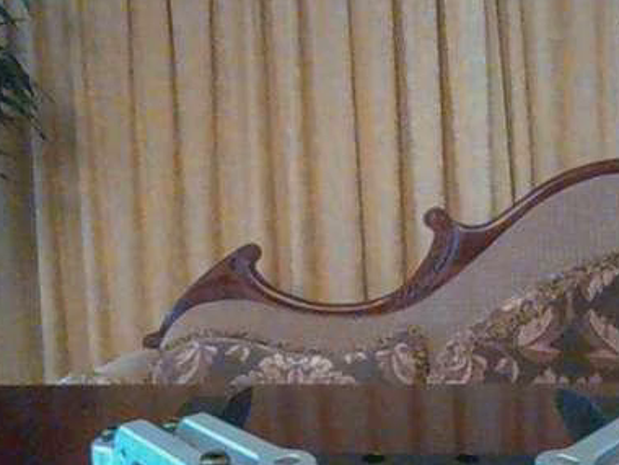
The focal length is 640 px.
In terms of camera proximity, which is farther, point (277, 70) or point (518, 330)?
point (277, 70)

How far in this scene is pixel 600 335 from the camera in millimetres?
1377

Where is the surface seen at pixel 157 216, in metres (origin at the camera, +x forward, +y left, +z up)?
(2.582, 0.592, 0.063)

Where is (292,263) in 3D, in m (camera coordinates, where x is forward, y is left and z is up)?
(2.423, 0.059, -0.118)

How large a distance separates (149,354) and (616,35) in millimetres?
1851

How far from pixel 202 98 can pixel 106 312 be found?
0.934m

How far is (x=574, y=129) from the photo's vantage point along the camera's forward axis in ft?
7.152

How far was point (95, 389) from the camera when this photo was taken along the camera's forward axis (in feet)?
2.269

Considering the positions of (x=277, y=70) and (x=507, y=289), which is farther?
(x=277, y=70)

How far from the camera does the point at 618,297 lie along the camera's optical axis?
4.510 ft

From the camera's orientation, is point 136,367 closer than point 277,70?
Yes

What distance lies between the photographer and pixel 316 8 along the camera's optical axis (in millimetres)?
2360

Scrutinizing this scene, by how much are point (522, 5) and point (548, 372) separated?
1.383 meters

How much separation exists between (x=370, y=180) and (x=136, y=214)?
0.953 m

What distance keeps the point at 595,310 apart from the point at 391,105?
3.809ft

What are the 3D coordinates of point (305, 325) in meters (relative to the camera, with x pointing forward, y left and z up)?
(1.819, 0.008, -0.265)

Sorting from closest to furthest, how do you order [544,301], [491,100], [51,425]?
[51,425] < [544,301] < [491,100]

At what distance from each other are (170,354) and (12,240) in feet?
4.438

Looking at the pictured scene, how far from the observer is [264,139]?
7.963 ft

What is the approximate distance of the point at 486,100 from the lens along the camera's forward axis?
7.118ft

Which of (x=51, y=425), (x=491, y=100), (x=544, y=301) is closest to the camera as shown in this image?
(x=51, y=425)

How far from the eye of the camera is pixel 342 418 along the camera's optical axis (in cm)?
52.2

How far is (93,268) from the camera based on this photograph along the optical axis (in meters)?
2.618
